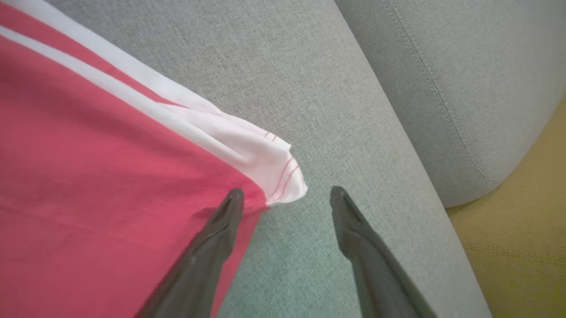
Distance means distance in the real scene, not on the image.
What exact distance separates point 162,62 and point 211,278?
13.0 centimetres

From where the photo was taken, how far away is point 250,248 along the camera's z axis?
13.3cm

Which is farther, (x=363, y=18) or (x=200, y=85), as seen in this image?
(x=363, y=18)

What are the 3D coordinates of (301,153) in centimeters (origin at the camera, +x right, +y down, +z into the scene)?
(1.3, -1.7, 15.9)

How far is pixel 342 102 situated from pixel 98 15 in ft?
0.58

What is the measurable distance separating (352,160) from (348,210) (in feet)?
0.32

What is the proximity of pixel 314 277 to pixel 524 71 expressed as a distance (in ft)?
1.81

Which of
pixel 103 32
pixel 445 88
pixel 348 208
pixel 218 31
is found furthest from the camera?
pixel 445 88

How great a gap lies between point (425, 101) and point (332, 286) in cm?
29.8

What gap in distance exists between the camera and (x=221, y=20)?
152mm

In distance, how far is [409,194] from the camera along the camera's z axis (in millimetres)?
206

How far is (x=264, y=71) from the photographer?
0.16 metres

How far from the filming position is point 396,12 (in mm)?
291

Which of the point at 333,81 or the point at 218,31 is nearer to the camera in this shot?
the point at 218,31

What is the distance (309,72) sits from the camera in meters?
0.18

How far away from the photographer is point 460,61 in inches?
12.06

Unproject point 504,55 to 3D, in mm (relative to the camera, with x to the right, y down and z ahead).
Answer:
(377, -207, 350)

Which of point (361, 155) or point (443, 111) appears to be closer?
point (361, 155)

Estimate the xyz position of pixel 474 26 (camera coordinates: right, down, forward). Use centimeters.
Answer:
(29.8, -23.4, 32.1)

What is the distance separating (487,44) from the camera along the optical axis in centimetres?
32.9

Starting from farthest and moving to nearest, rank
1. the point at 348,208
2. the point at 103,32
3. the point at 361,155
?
the point at 361,155 → the point at 103,32 → the point at 348,208

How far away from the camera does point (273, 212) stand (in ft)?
0.47

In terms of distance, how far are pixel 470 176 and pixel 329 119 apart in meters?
0.29
